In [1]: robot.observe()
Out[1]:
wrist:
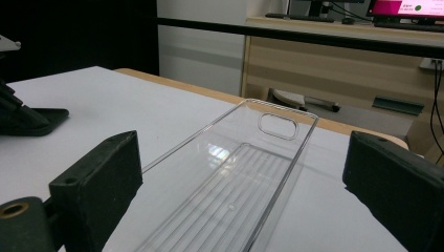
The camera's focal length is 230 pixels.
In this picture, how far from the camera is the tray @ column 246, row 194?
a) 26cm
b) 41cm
a) 26cm

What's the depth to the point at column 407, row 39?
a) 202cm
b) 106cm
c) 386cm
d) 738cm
b) 106cm

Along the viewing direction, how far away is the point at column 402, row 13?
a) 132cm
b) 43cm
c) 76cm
a) 132cm

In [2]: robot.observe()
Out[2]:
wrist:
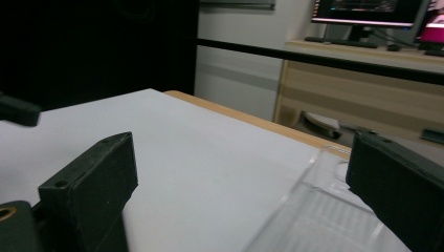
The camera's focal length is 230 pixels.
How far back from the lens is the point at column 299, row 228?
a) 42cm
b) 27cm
b) 27cm

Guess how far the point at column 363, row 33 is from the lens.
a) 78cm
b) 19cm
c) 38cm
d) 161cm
d) 161cm

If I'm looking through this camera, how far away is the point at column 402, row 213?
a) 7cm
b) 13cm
a) 7cm

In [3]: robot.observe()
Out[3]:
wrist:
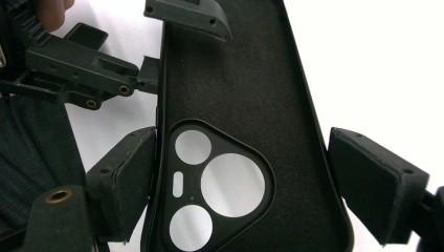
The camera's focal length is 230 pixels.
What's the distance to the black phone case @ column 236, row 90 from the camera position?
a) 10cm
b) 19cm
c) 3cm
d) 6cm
a) 10cm

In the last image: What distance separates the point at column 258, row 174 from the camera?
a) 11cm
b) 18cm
b) 18cm

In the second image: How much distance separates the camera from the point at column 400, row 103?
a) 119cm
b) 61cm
a) 119cm

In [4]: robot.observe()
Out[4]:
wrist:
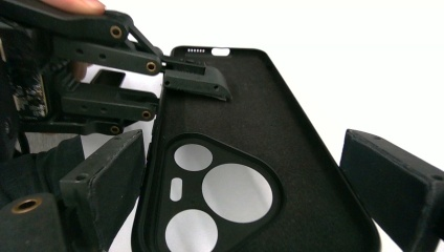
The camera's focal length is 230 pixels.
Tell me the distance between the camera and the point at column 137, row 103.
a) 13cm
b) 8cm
a) 13cm

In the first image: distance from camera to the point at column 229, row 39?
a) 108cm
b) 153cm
b) 153cm

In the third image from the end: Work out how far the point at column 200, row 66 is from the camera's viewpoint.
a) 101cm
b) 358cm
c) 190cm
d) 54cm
c) 190cm

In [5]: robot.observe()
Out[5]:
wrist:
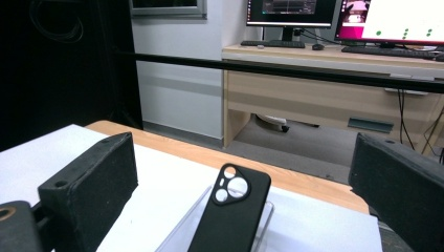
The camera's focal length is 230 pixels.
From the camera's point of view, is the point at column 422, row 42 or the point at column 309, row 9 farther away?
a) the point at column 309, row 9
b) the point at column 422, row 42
a) the point at column 309, row 9

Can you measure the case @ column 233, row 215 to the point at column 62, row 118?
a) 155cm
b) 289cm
a) 155cm

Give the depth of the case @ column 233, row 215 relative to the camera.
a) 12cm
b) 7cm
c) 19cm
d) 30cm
d) 30cm

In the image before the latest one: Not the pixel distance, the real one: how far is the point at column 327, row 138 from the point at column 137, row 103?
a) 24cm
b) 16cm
b) 16cm

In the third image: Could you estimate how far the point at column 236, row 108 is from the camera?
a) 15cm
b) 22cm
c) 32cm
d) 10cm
d) 10cm

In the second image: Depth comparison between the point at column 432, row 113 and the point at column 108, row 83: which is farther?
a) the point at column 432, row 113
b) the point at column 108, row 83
b) the point at column 108, row 83

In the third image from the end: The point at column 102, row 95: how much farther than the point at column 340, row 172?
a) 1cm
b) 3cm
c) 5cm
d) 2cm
c) 5cm

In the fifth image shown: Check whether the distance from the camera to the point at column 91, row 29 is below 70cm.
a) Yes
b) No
b) No

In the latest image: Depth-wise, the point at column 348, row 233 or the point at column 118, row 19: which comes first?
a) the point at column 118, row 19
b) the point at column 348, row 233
b) the point at column 348, row 233

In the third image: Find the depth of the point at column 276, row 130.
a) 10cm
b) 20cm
a) 10cm

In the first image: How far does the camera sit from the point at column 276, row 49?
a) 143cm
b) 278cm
a) 143cm

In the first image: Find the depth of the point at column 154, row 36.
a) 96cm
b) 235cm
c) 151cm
c) 151cm

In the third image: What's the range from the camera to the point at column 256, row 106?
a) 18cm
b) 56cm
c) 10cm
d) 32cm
c) 10cm

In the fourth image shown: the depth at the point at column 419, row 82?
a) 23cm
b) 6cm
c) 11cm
a) 23cm

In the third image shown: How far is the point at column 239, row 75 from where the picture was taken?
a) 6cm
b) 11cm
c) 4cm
b) 11cm

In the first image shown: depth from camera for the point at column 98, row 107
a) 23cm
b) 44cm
b) 44cm

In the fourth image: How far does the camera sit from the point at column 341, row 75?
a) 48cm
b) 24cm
b) 24cm

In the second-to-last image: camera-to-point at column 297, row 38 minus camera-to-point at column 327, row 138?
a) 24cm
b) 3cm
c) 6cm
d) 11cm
c) 6cm

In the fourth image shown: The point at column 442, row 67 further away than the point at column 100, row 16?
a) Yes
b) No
a) Yes

